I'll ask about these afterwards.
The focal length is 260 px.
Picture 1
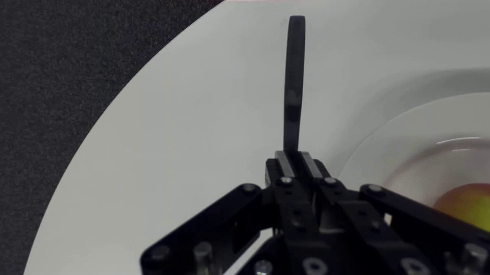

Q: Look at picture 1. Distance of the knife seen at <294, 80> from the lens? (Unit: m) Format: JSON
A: {"value_m": 0.162}
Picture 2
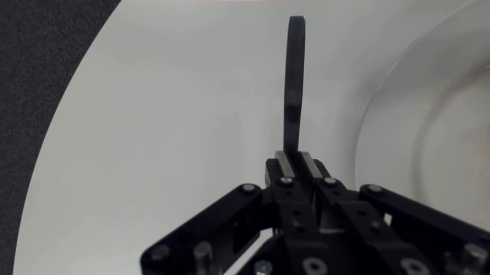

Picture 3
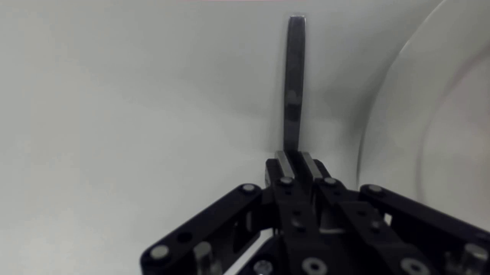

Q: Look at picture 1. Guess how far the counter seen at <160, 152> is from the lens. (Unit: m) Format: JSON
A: {"value_m": 0.322}
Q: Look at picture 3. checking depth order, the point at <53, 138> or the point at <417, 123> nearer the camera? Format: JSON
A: {"value": "point at <417, 123>"}
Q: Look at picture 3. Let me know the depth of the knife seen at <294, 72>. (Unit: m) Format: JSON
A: {"value_m": 0.162}
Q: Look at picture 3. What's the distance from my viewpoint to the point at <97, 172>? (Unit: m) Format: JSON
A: {"value_m": 0.182}
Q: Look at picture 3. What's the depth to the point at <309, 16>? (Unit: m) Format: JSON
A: {"value_m": 0.160}
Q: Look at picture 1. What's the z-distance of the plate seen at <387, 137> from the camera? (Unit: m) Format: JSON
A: {"value_m": 0.240}
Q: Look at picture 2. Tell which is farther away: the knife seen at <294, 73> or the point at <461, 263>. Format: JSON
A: {"value": "knife seen at <294, 73>"}
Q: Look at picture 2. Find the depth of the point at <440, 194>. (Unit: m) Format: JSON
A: {"value_m": 0.189}
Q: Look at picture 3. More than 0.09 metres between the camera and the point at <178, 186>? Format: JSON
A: {"value": true}
